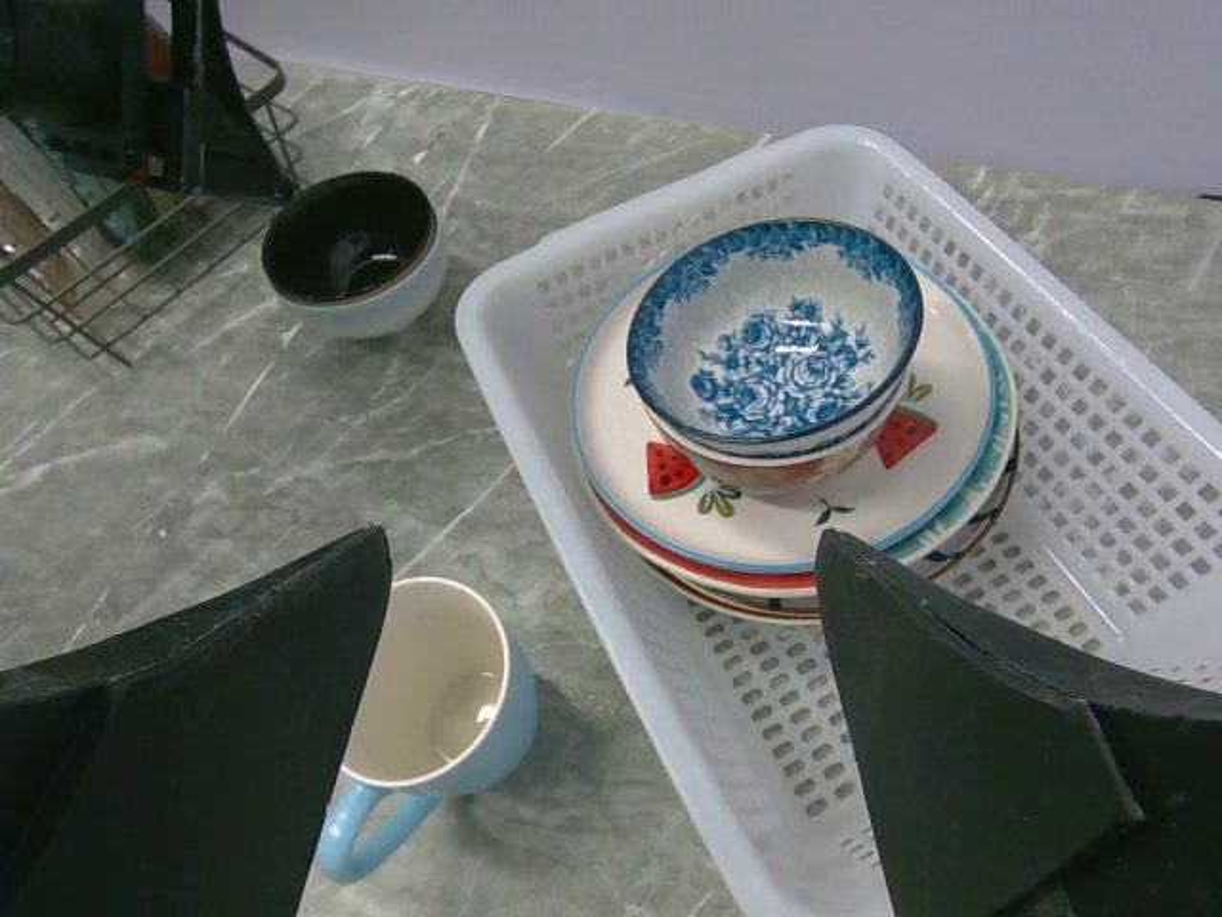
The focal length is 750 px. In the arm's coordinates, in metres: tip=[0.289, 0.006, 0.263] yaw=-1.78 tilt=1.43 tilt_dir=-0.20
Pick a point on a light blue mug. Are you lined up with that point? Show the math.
Light blue mug: pixel (447, 715)
Spot straight below the gripper: (662, 717)
Offset right in the image ≈ -0.117 m
Offset up in the image ≈ 0.024 m
Image right, in the arm's axes = (cos(yaw), sin(yaw)) = (cos(-1.78), sin(-1.78)) = (-0.208, -0.978)
Image up, in the arm's axes = (-sin(yaw), cos(yaw)) = (0.978, -0.208)
Move = offset right * image right + offset up * image up = -0.117 * (-0.208, -0.978) + 0.024 * (0.978, -0.208) = (0.048, 0.109) m
Target = tip + move = (0.289, 0.006) + (0.048, 0.109) = (0.337, 0.115) m
Length of the move = sqrt(0.048^2 + 0.109^2) = 0.119 m
Lined up (within 0.02 m)? 0.119 >= 0.02, so no
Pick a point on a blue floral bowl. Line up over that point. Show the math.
Blue floral bowl: pixel (774, 339)
Spot straight below the gripper: (662, 717)
Offset right in the image ≈ 0.057 m
Offset up in the image ≈ 0.170 m
Image right, in the arm's axes = (cos(yaw), sin(yaw)) = (cos(-1.78), sin(-1.78)) = (-0.208, -0.978)
Image up, in the arm's axes = (-sin(yaw), cos(yaw)) = (0.978, -0.208)
Move = offset right * image right + offset up * image up = 0.057 * (-0.208, -0.978) + 0.170 * (0.978, -0.208) = (0.154, -0.091) m
Target = tip + move = (0.289, 0.006) + (0.154, -0.091) = (0.443, -0.085) m
Length of the move = sqrt(0.154^2 + (-0.091)^2) = 0.179 m
Already lined up (within 0.02 m)? 0.179 >= 0.02, so no
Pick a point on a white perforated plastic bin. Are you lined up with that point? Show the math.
White perforated plastic bin: pixel (1100, 554)
Spot straight below the gripper: (662, 717)
Offset right in the image ≈ 0.210 m
Offset up in the image ≈ 0.088 m
Image right, in the arm's axes = (cos(yaw), sin(yaw)) = (cos(-1.78), sin(-1.78)) = (-0.208, -0.978)
Image up, in the arm's axes = (-sin(yaw), cos(yaw)) = (0.978, -0.208)
Move = offset right * image right + offset up * image up = 0.210 * (-0.208, -0.978) + 0.088 * (0.978, -0.208) = (0.042, -0.224) m
Target = tip + move = (0.289, 0.006) + (0.042, -0.224) = (0.331, -0.218) m
Length of the move = sqrt(0.042^2 + (-0.224)^2) = 0.228 m
Lined up (within 0.02 m)? 0.228 >= 0.02, so no
